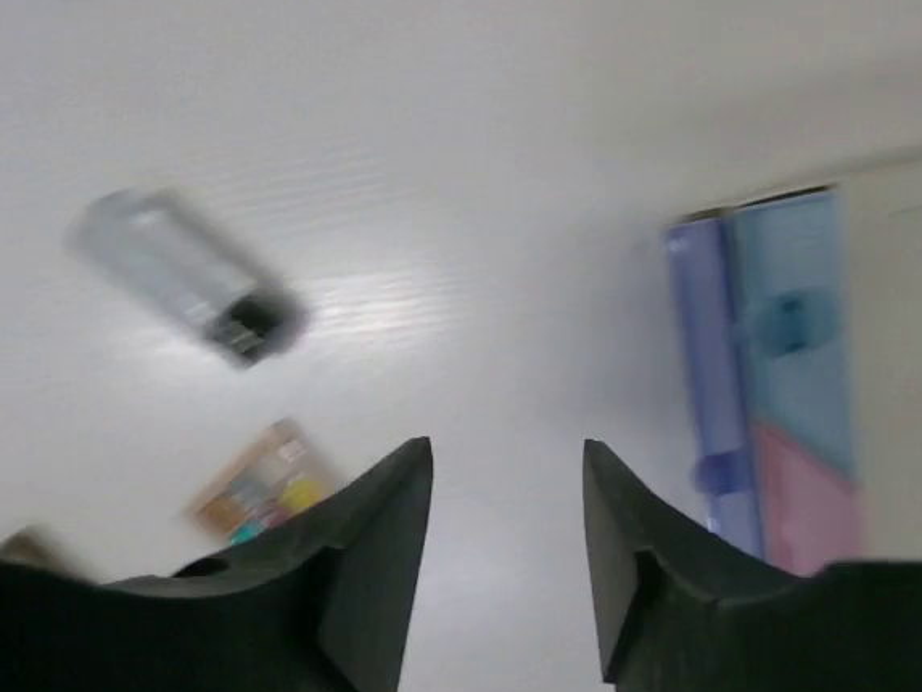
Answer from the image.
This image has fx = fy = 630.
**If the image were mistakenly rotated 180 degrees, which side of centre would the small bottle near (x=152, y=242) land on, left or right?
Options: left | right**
right

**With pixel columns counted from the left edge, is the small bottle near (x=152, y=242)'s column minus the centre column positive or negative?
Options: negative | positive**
negative

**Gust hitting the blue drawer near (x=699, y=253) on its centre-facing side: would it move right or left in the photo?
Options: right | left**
right

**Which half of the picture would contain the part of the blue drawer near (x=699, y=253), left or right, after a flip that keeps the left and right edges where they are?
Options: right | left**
right

